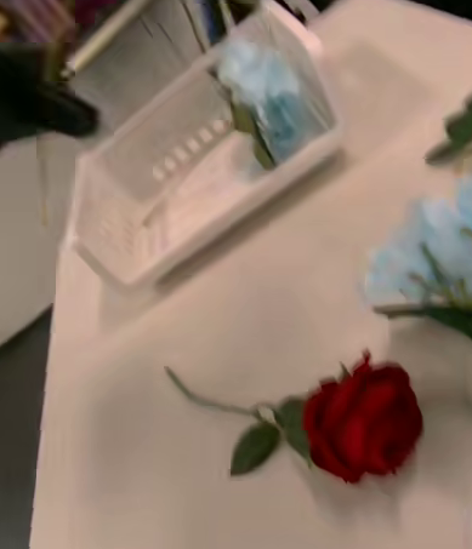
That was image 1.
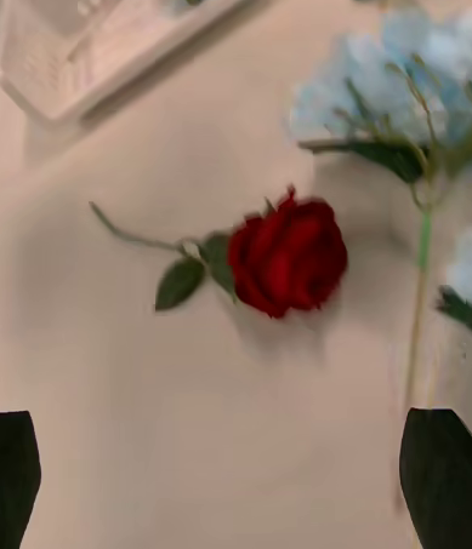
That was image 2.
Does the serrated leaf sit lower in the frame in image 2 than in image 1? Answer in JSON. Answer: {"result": "no"}
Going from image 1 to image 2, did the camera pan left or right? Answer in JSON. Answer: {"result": "right"}
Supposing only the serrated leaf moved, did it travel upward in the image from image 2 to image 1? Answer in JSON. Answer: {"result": "no"}
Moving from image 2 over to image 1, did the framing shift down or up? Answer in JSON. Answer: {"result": "up"}
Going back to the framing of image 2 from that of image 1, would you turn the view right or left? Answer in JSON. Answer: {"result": "right"}
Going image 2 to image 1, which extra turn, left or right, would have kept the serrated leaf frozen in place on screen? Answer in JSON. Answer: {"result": "right"}
